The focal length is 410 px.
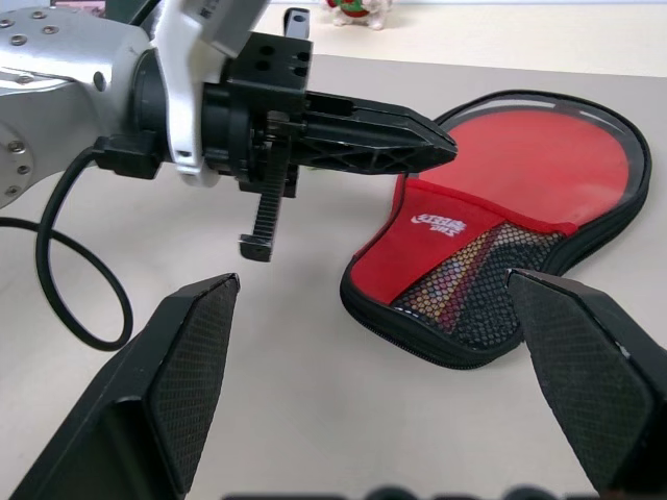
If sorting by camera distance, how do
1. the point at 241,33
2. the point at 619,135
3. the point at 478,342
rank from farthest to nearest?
the point at 619,135 → the point at 478,342 → the point at 241,33

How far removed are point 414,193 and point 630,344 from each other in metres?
0.263

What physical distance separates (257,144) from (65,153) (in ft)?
0.286

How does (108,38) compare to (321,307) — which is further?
(321,307)

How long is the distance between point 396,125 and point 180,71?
94 millimetres

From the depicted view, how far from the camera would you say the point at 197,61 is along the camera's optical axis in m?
0.153

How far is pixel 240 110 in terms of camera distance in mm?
170

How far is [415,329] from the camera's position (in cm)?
25.4

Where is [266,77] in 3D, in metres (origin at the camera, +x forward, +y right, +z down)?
(0.165, -0.025, -0.070)

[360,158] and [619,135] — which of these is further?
[619,135]

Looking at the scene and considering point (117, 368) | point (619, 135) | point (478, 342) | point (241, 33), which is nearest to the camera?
point (117, 368)

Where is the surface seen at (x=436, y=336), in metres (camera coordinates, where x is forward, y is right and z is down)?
(0.247, 0.065, 0.052)

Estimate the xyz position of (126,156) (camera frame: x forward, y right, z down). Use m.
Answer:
(0.175, -0.087, -0.040)

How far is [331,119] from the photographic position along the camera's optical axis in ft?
0.614

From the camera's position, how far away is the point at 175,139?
0.171 m

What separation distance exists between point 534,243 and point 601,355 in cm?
23.0

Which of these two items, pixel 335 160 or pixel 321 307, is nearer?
pixel 335 160

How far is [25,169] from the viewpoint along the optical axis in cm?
17.8

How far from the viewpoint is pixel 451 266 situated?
0.274 metres

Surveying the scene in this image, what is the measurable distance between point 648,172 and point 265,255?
30.8cm

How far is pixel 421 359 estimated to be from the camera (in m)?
0.259

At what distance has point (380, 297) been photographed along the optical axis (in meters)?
0.266
